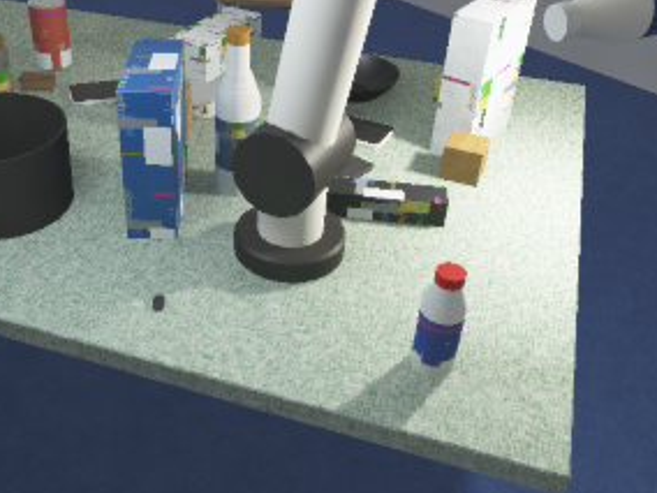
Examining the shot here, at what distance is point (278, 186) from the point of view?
2.934ft

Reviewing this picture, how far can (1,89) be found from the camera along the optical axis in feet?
3.91

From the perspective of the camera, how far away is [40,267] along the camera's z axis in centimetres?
94.6

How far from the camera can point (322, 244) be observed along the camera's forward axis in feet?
3.20

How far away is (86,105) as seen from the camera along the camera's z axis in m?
1.30

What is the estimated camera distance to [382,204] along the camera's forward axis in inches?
42.23

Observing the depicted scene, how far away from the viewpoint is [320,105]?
2.784 feet

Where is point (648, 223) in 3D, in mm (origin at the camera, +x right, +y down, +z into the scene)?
(946, -70, 2524)

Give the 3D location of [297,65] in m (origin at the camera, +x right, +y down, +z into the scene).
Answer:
(-0.034, -0.187, 0.826)

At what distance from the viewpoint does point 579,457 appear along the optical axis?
5.757ft

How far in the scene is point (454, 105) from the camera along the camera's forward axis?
119.4 centimetres
